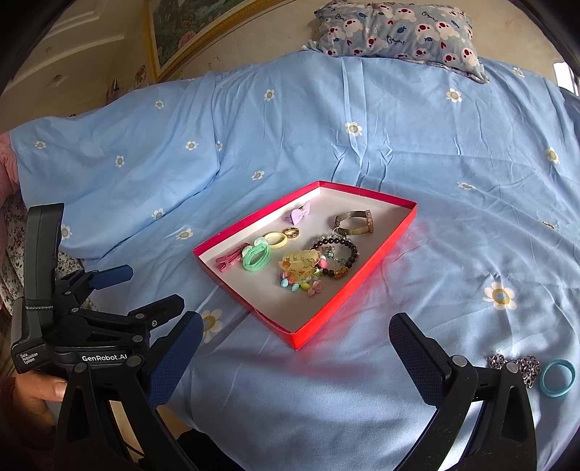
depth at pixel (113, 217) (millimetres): 503
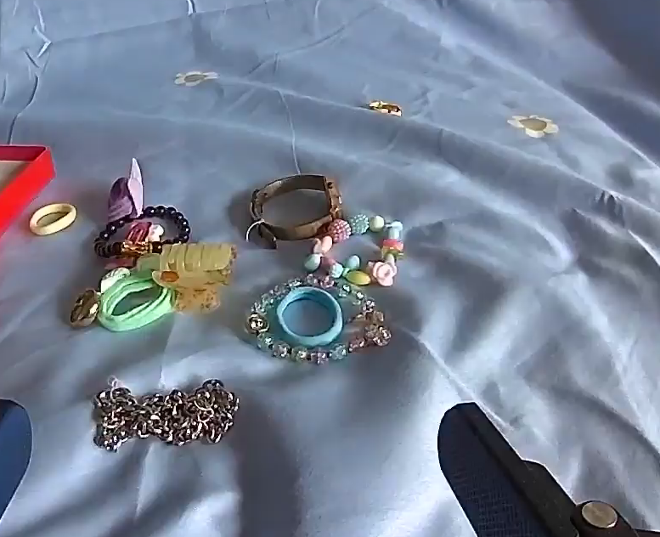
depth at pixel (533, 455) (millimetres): 192
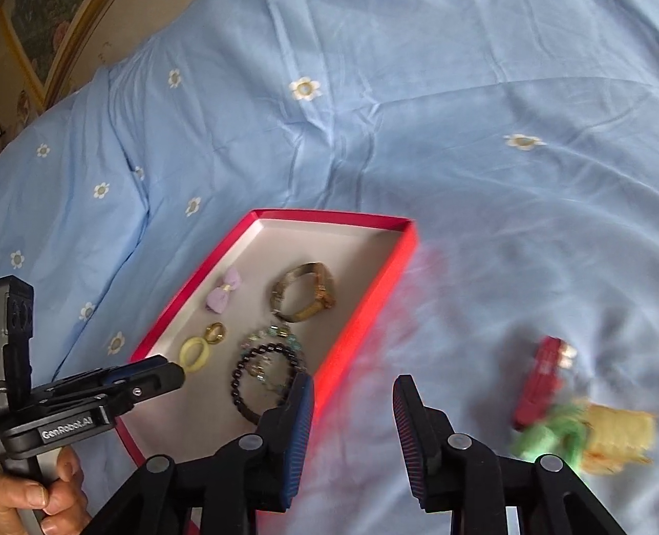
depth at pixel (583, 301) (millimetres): 153
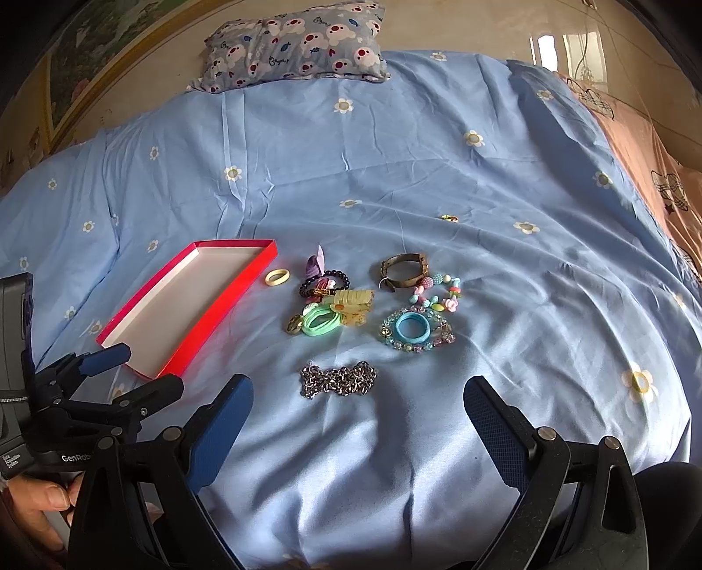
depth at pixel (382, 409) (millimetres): 185
